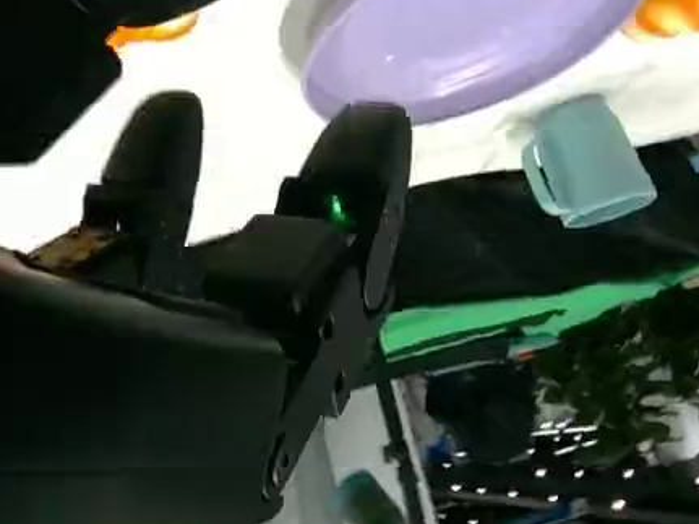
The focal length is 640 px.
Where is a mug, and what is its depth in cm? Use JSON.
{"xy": [583, 166], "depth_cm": 51.7}
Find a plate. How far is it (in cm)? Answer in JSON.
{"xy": [477, 12], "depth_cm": 36.7}
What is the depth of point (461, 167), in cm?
64.1
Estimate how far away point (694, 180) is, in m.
1.04
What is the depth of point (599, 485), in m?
4.29
